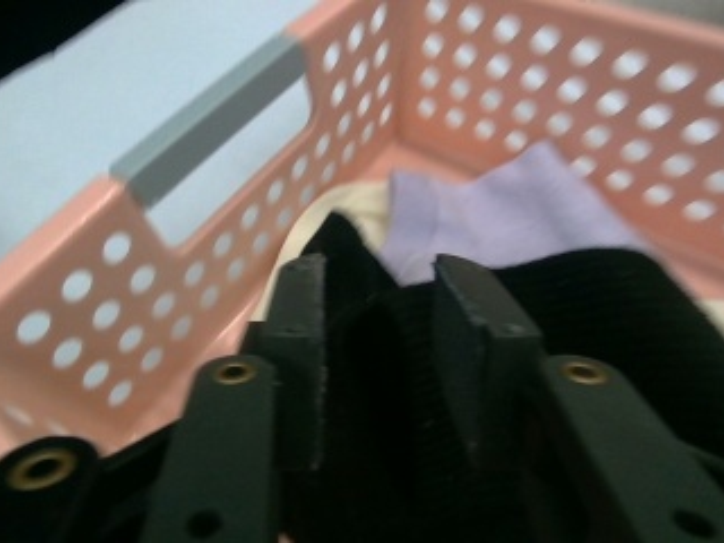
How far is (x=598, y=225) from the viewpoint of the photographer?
0.19 meters

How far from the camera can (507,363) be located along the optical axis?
0.250ft

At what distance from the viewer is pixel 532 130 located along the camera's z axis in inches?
8.15

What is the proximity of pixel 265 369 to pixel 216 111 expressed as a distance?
106 millimetres

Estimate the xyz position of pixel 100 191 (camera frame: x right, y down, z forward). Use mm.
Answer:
(-72, -22, 132)

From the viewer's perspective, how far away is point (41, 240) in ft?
0.41

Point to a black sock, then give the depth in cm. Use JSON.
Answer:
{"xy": [596, 315], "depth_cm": 13.1}

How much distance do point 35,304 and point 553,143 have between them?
19.4 cm

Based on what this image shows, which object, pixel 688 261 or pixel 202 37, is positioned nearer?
pixel 688 261

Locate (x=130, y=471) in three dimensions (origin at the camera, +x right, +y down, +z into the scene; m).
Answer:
(-0.030, 0.026, 0.062)

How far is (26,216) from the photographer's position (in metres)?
0.26

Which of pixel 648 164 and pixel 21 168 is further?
pixel 21 168

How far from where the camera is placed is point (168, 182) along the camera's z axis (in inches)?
5.75

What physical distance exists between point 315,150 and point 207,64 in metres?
0.18

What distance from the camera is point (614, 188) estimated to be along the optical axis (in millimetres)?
204

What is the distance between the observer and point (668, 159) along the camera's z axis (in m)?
0.18

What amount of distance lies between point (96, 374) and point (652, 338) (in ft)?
0.53

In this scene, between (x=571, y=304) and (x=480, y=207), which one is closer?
(x=571, y=304)
